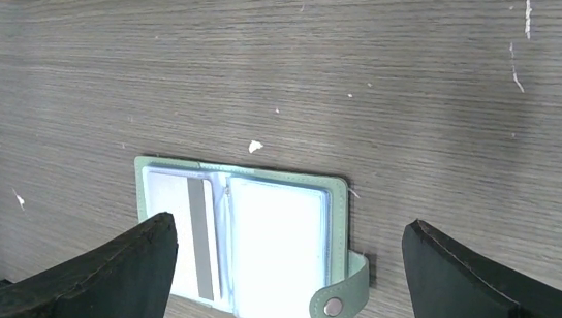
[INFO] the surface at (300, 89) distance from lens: 24.3 cm
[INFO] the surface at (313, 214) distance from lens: 24.9 cm
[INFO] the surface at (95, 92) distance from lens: 33.4 cm
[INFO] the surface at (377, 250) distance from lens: 23.8 cm
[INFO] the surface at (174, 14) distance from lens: 28.0 cm
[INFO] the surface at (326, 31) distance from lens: 22.9 cm
